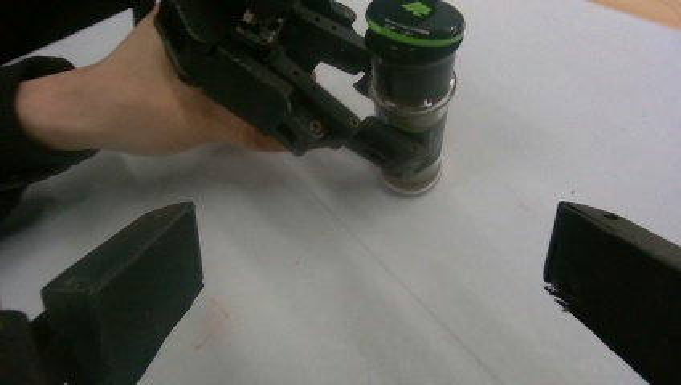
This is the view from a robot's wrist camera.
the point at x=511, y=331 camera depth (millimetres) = 175
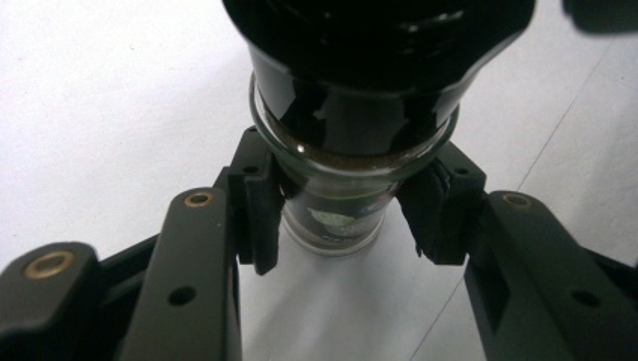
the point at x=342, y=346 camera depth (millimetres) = 116
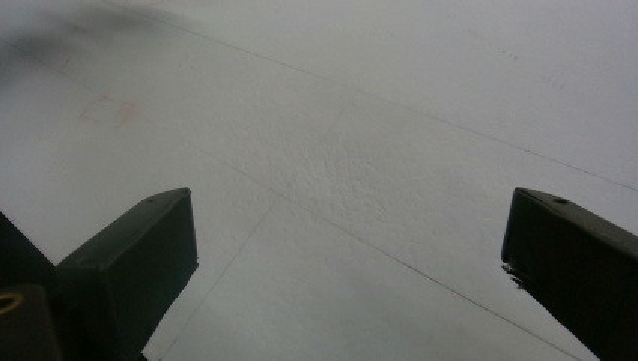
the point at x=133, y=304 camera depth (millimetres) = 66
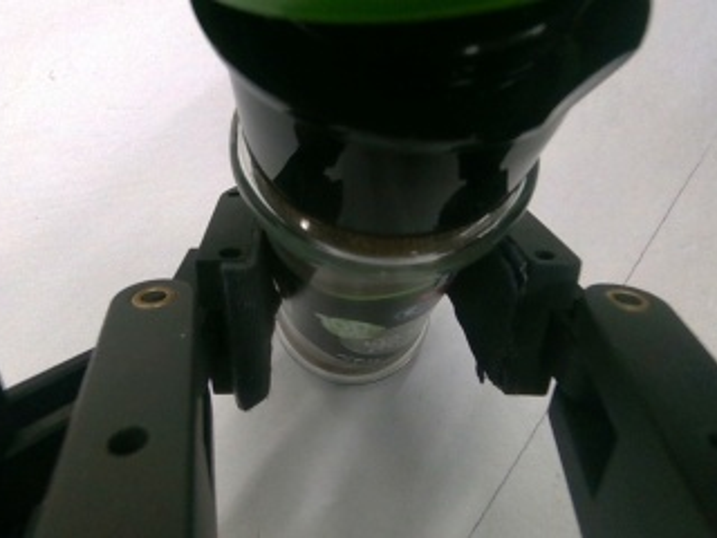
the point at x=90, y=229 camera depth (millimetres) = 143
